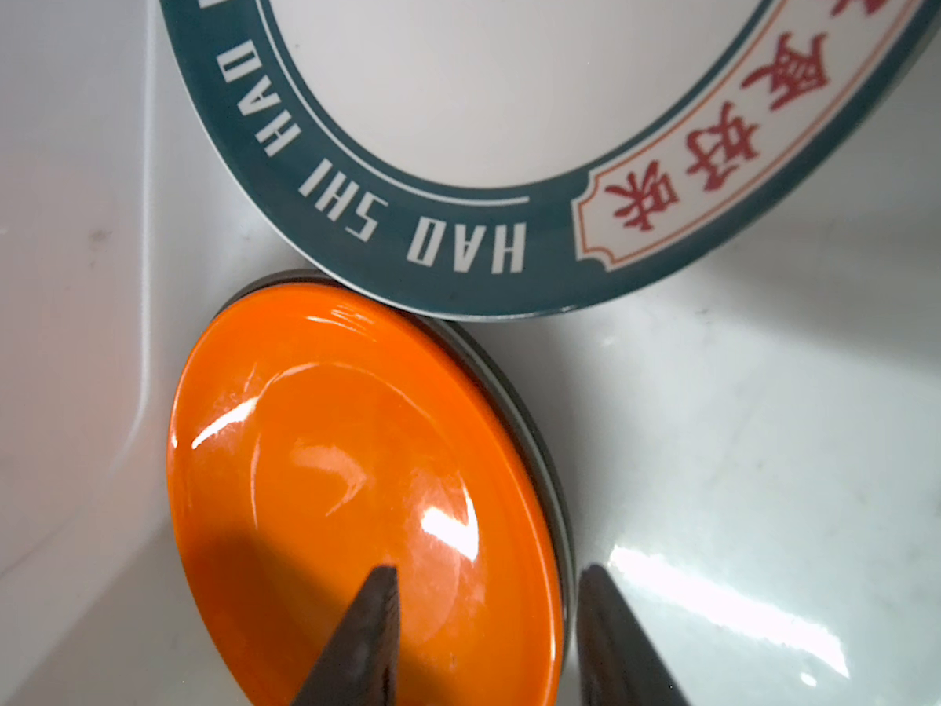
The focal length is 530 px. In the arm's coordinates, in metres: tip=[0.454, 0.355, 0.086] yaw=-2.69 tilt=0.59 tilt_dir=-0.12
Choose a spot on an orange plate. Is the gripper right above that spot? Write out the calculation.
Orange plate: pixel (323, 448)
Spot straight below the gripper: (560, 488)
Error right in the picture ≈ -0.079 m
Error up in the picture ≈ -0.007 m, after correcting for the viewing angle (in raw pixels, the point is above the landing spot)
Picture right, in the arm's axes = (cos(yaw), sin(yaw)) = (cos(-2.69), sin(-2.69)) = (-0.900, -0.436)
Picture up, in the arm's axes = (-sin(yaw), cos(yaw)) = (0.436, -0.900)
Move = error right · picture right + error up · picture up = -0.079 · (-0.900, -0.436) + (-0.007) · (0.436, -0.900) = (0.068, 0.041) m
New position = tip + move = (0.454, 0.355) + (0.068, 0.041) = (0.522, 0.396) m
Distance to move = √(0.068² + 0.041²) = 0.079 m
Lined up (within 0.02 m)? 0.079 ≥ 0.02, so no
